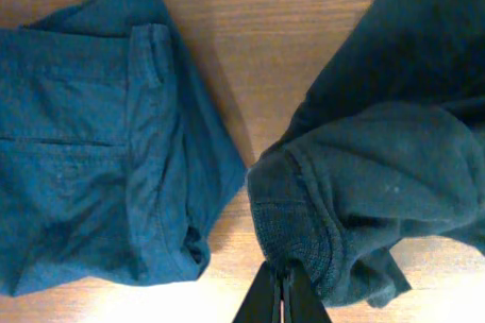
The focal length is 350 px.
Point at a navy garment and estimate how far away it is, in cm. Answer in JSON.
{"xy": [95, 167], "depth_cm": 31.3}
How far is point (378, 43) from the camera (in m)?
0.302
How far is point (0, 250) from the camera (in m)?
0.291
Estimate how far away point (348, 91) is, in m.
0.307
